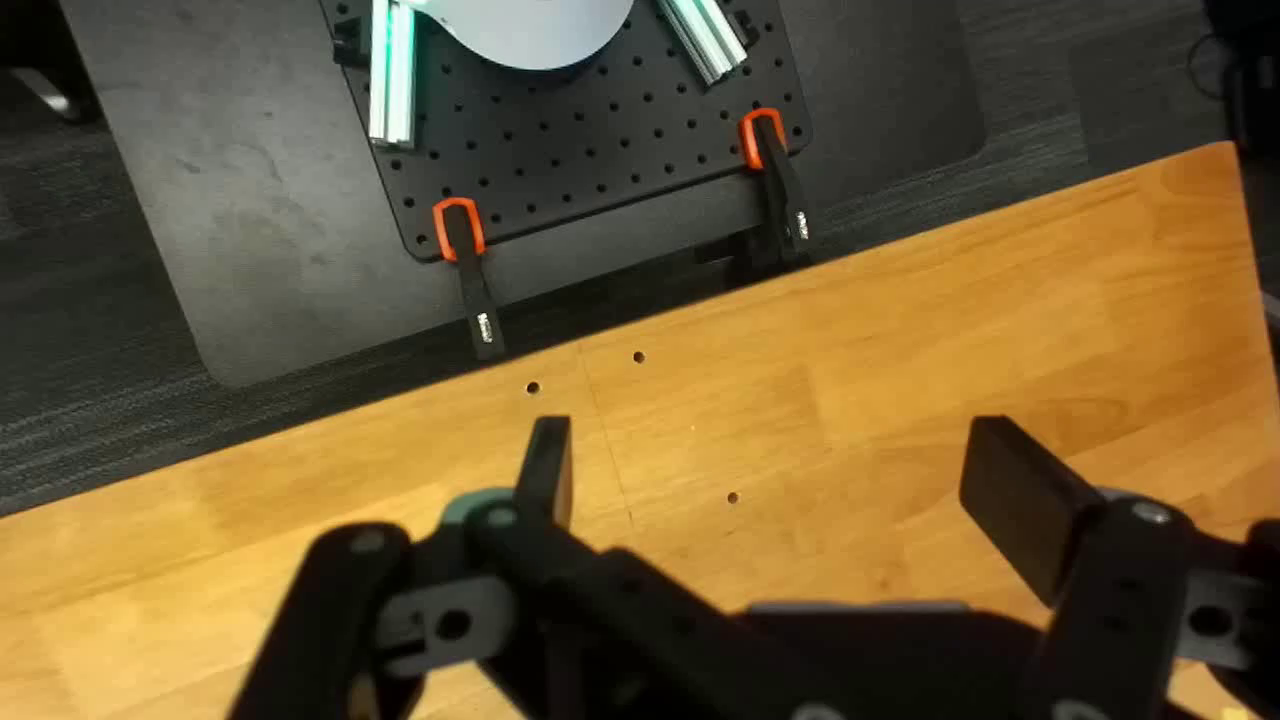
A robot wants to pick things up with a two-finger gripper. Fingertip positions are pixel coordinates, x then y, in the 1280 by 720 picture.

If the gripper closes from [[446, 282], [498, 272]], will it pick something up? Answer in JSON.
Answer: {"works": true}

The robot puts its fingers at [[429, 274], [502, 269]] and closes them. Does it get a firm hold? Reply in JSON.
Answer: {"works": true}

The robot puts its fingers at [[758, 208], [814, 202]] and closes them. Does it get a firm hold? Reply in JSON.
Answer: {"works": true}

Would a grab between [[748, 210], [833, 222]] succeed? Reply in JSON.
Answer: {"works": true}

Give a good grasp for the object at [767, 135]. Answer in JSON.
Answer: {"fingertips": [[751, 190], [800, 174]]}

